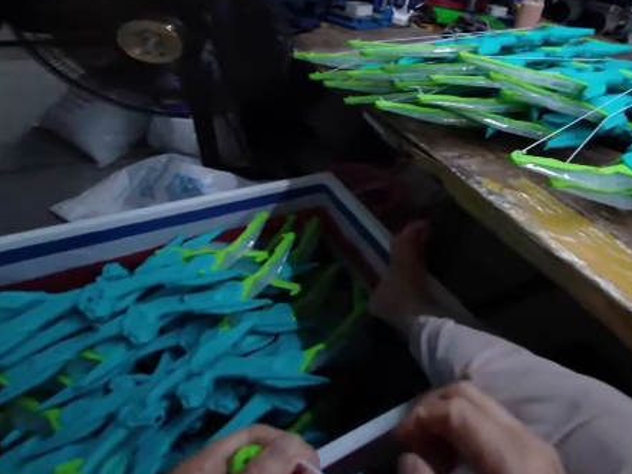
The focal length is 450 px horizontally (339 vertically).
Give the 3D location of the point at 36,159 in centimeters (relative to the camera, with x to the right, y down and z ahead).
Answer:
(-101.2, -41.1, 182.7)

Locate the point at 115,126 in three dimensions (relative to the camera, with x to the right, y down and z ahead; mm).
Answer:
(-699, -534, 1659)

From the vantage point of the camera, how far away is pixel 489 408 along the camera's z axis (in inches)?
10.58

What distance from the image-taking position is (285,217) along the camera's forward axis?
1.084 m

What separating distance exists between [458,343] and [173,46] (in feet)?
2.652

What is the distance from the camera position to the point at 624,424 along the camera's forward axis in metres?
0.377

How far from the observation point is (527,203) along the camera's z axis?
0.547 m

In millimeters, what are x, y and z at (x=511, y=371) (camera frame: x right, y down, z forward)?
(201, 175, 479)

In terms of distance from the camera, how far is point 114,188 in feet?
5.077

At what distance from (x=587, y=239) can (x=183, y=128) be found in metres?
1.394

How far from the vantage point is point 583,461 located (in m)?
0.368

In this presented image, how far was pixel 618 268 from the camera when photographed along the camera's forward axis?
18.06 inches

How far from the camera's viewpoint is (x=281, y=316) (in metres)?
0.964

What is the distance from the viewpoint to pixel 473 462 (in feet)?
0.812
